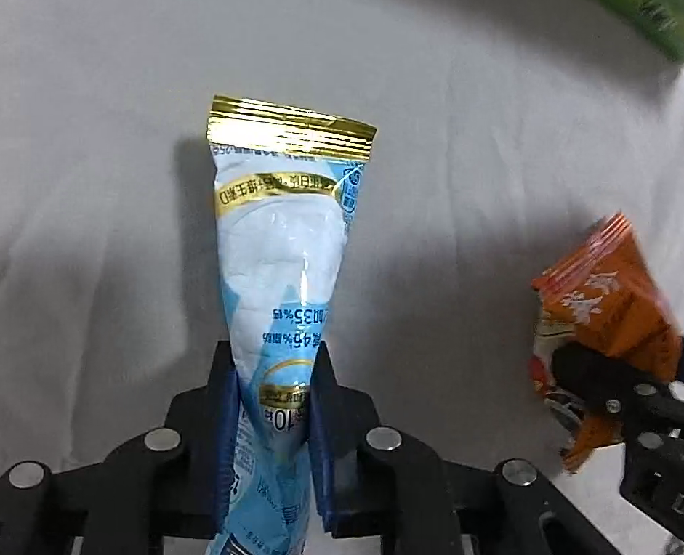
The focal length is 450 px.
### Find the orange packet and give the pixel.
(605, 302)

